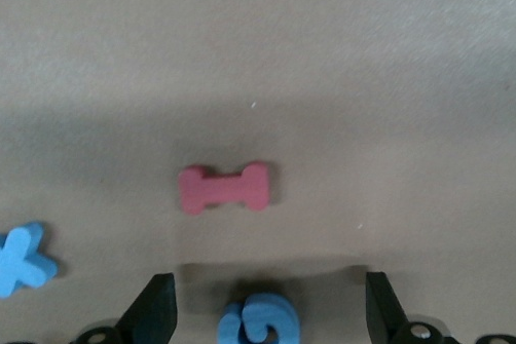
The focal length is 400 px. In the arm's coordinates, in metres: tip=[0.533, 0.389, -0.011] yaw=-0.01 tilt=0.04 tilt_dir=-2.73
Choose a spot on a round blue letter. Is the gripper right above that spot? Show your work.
Round blue letter: pixel (259, 337)
Where the gripper would land: (270, 286)
Error right in the picture ≈ -0.003 m
Error up in the picture ≈ -0.013 m
Picture right, in the arm's axes = (cos(yaw), sin(yaw)) = (cos(-0.01), sin(-0.01)) = (1.000, -0.010)
Picture up, in the arm's axes = (-sin(yaw), cos(yaw)) = (0.010, 1.000)
Move = error right × picture right + error up × picture up = -0.003 × (1.000, -0.010) + (-0.013) × (0.010, 1.000) = (-0.003, -0.013) m
Goal = tip + move = (0.533, 0.389) + (-0.003, -0.013) = (0.530, 0.376) m
Length of the move = √((-0.003)² + (-0.013)²) = 0.013 m
Lined up (within 0.02 m)? 0.013 < 0.02, so yes
